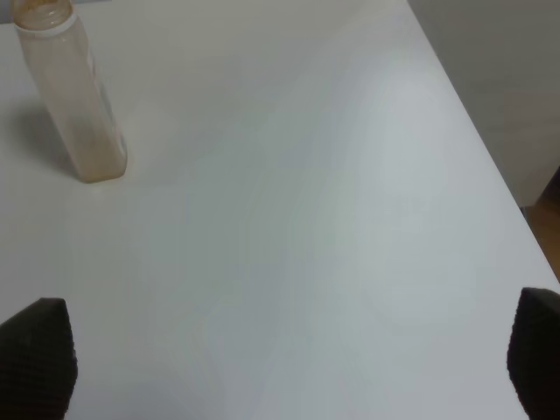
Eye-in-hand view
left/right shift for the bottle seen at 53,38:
left by 14.5 cm
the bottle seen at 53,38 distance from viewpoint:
35.8 cm
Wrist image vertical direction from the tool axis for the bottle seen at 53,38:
up
